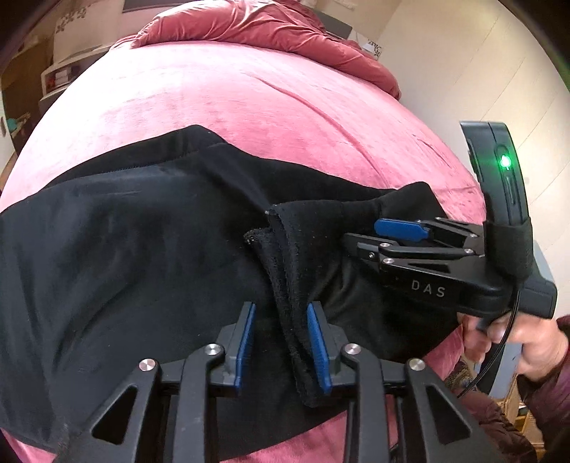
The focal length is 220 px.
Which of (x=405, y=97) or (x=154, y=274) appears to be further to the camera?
(x=405, y=97)

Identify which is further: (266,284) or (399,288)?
(266,284)

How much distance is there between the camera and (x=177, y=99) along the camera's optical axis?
0.777 feet

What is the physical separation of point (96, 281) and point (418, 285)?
7.77 inches

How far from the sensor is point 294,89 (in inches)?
14.41

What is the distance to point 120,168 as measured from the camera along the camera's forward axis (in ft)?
0.464

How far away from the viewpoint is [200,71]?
0.316 meters

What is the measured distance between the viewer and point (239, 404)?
0.104 m

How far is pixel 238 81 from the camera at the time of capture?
31.7 cm

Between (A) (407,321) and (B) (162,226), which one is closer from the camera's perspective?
(B) (162,226)

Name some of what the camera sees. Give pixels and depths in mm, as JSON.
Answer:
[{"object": "pink bed", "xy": [249, 107], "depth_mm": 269}]

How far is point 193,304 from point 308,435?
0.120 m

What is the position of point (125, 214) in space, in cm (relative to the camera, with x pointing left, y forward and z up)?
(10.7, 12.4, 2.4)

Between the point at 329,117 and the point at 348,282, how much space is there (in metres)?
0.307

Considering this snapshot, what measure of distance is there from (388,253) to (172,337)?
5.63 inches

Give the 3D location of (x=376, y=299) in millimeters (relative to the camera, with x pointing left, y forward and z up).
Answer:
(-78, 162, -41)

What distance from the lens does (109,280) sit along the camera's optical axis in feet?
0.349

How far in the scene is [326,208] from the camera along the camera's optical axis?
0.163 metres
